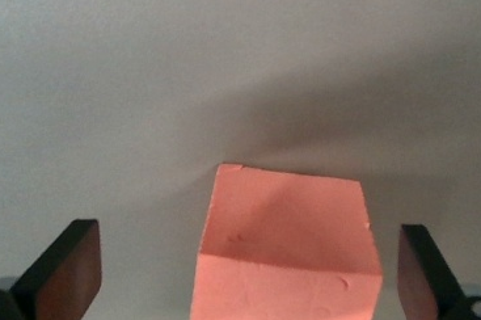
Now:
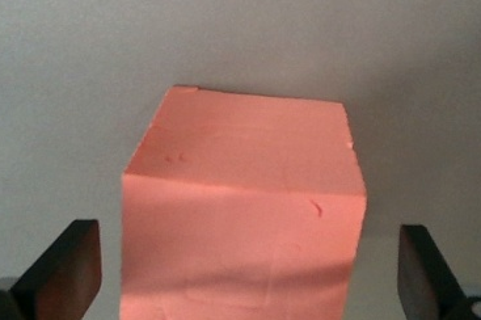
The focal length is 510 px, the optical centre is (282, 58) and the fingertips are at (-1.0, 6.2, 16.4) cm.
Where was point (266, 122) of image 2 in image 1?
[300, 201]
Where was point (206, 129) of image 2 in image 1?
[254, 208]
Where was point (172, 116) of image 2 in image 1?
[226, 195]
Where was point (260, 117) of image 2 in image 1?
[295, 196]
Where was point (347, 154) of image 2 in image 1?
[366, 234]
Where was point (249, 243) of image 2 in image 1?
[290, 309]
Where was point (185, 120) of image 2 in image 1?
[237, 199]
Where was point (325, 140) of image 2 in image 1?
[348, 220]
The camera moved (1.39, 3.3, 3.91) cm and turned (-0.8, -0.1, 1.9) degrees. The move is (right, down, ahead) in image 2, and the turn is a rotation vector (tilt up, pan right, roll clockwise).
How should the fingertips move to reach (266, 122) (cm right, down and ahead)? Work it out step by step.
Match in image 1: (300, 201)
Lens distortion: small
Corrected for the turn = (300, 201) rotated by (0.8, 0.1, -1.9) degrees = (305, 193)
Disparity in y = 193 - 122 = 71 px
Pixels from centre = 193 - 58 = 135 px
Depth = (focal length · move down - pixels from centre · move ahead) / disparity = (510 · 3.3 - 135 · 3.91) / 71 = (1683 - 527.85) / 71 = 1155.15 / 71 = 16.3 cm
Right of the camera = (x - centre x) · depth / focal length = (266 - 282) · 16.3 / 510 = -0.5 cm
Down from the camera = (y - centre y) · depth / focal length = (122 - 58) · 16.3 / 510 = 2.0 cm
From the fingertips = (right, down, depth) - fingertips = (-0.5, 2.0, 16.3) - (-1.0, 6.2, 16.4) = (0.5, -4.2, -0.1) cm
If I closed now, would that point be between the fingertips? no
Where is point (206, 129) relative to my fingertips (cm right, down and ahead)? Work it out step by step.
Match in image 1: (254, 208)
Lens distortion: small
Corrected for the turn = (254, 208) rotated by (0.8, 0.1, -1.9) degrees = (260, 201)
Disparity in y = 201 - 129 = 72 px
Pixels from centre = 201 - 58 = 143 px
Depth = (focal length · move down - pixels from centre · move ahead) / disparity = (510 · 3.3 - 143 · 3.91) / 72 = (1683 - 559.13) / 72 = 1123.87 / 72 = 15.6 cm
Right of the camera = (x - centre x) · depth / focal length = (206 - 282) · 15.6 / 510 = -2.3 cm
Down from the camera = (y - centre y) · depth / focal length = (129 - 58) · 15.6 / 510 = 2.2 cm
From the fingertips = (right, down, depth) - fingertips = (-2.3, 2.2, 15.6) - (-1.0, 6.2, 16.4) = (-1.3, -4.0, -0.8) cm
If I closed now, would that point be between the fingertips? no
